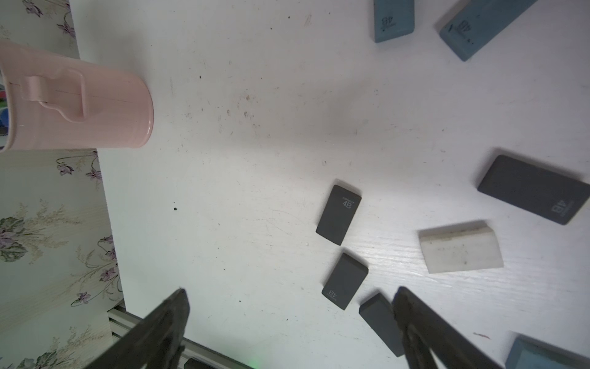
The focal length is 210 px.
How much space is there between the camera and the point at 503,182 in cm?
13.2

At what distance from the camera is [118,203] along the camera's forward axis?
1.071 ft

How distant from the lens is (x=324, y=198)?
190mm

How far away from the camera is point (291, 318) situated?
8.91 inches

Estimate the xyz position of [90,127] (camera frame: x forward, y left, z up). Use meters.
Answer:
(0.210, 0.204, 0.052)

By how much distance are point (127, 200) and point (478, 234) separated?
1.365 feet

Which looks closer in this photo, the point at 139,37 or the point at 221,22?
the point at 221,22

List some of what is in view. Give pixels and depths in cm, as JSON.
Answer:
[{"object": "pink pen cup", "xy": [76, 105], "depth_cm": 19.5}, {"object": "dark eraser", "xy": [380, 323], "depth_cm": 17.8}]

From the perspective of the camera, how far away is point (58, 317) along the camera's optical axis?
342mm

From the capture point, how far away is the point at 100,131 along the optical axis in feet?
0.723

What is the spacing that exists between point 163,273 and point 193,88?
0.252 metres

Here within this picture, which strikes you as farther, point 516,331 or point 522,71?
point 516,331

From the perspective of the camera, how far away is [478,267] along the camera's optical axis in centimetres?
14.3

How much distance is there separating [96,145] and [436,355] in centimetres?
33.1

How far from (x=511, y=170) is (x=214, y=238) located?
0.893 ft

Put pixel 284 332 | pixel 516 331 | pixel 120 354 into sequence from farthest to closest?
pixel 284 332
pixel 516 331
pixel 120 354

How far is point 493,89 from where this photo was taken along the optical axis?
5.23 inches

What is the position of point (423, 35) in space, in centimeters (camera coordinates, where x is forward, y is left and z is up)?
(14.2, -9.1, 9.5)
